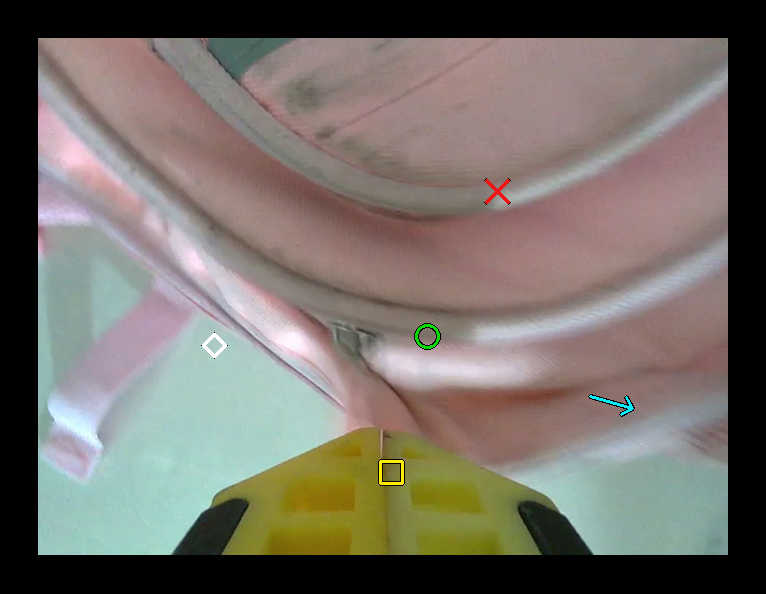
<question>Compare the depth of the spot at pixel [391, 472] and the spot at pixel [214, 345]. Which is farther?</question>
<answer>the spot at pixel [214, 345]</answer>
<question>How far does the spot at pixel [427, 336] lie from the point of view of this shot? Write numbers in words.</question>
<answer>fifteen centimetres</answer>
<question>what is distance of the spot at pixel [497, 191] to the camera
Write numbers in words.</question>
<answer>fifteen centimetres</answer>
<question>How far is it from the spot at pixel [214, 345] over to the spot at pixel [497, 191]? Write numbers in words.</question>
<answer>thirteen centimetres</answer>
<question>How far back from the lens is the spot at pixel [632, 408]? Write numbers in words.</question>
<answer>sixteen centimetres</answer>
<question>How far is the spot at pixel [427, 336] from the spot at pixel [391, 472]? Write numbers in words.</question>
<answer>eight centimetres</answer>
